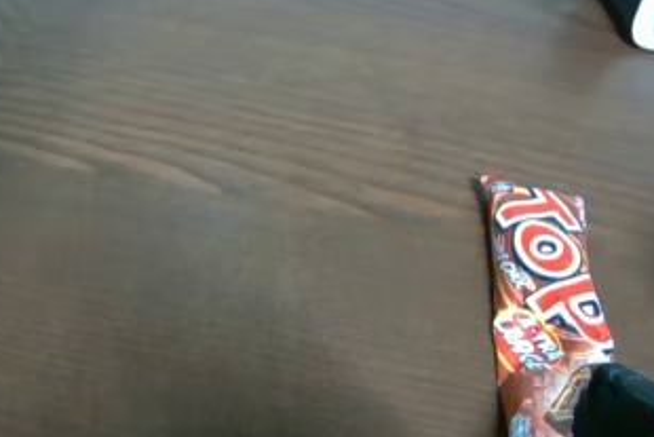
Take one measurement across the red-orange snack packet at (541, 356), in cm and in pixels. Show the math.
Physical size ≈ 4.4 cm
Edge pixels: (498, 361), (613, 349)
Size in the image = √((613 - 498)² + (361 - 349)²) = 116 px
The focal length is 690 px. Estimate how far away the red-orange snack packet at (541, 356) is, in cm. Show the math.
Distance = focal length × physical size / size in the image = 690 × 4.4 / 116 = 26.2 cm
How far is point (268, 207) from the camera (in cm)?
32.0
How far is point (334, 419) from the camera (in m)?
0.246
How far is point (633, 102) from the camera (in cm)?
41.5
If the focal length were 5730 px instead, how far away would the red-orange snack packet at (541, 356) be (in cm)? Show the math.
Distance = focal length × physical size / size in the image = 5730 × 4.4 / 116 = 217.3 cm
